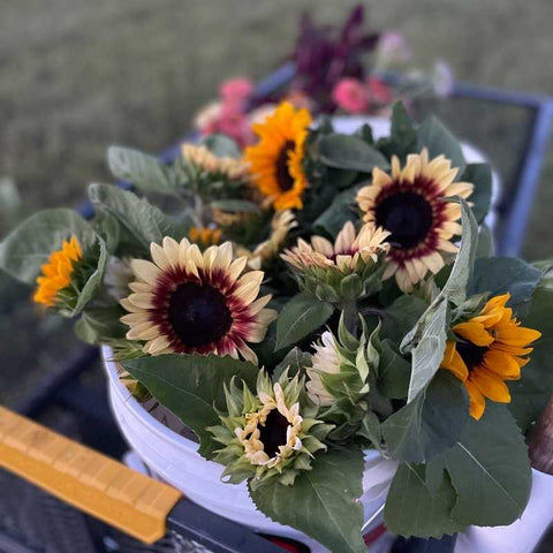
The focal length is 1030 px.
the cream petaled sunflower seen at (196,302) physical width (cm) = 13.2
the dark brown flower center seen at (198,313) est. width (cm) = 5.9
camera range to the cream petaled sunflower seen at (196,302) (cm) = 91.9
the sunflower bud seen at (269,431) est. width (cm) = 9.3
